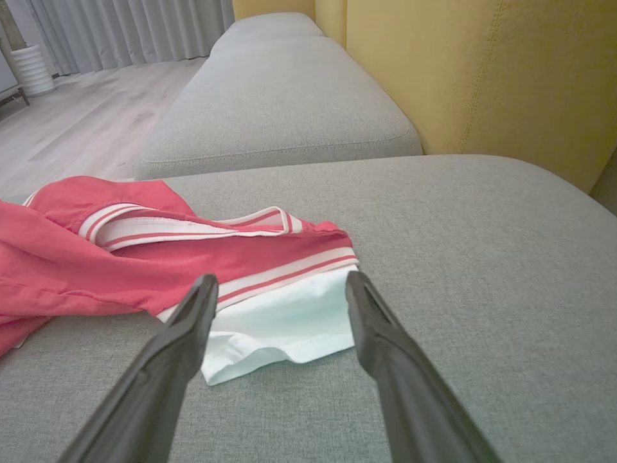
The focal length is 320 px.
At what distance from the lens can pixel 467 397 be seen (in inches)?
7.33

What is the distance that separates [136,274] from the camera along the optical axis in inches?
8.23

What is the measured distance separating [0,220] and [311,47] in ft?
3.681

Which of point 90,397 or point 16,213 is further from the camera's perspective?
point 16,213

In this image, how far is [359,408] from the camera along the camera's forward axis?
180 mm

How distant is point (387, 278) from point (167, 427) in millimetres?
213

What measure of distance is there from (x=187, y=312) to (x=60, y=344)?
197 millimetres

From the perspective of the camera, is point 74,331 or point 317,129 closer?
point 74,331

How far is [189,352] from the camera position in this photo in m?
0.077

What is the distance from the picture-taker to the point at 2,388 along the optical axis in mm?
181

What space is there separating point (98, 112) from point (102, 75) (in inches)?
53.14

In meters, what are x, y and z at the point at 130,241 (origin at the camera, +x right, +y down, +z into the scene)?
(-0.134, 0.007, 0.226)

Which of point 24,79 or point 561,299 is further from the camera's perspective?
point 24,79

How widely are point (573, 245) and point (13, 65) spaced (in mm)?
3427

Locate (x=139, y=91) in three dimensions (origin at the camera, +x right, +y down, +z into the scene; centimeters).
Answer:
(-127.6, -105.7, 234.1)

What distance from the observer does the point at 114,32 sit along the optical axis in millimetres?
3031

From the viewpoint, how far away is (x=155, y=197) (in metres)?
0.264

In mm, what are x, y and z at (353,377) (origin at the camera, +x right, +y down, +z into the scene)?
(28, 90, 192)

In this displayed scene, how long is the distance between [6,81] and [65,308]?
307.3 cm

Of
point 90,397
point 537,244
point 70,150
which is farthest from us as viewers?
point 70,150

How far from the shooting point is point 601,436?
169mm

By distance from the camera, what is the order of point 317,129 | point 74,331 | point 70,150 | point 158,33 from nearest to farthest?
1. point 74,331
2. point 317,129
3. point 70,150
4. point 158,33

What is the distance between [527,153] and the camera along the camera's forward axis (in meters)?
0.565
